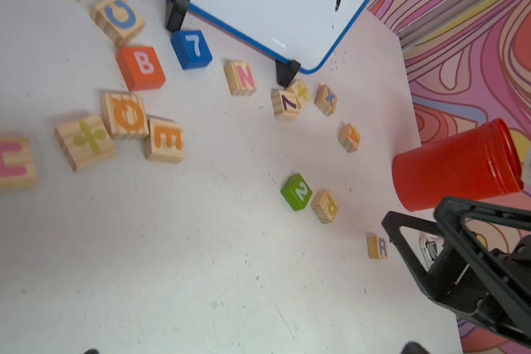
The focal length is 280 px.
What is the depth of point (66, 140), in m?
0.191
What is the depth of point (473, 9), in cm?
61.5
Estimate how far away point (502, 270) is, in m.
0.166
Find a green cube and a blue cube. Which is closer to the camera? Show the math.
Green cube: at (295, 191), depth ≈ 32.3 cm
Blue cube: at (188, 42), depth ≈ 26.8 cm
Comparison: 26.8 < 32.3
Closer to the camera: blue cube
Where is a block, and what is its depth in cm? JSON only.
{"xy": [84, 138], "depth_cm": 19.7}
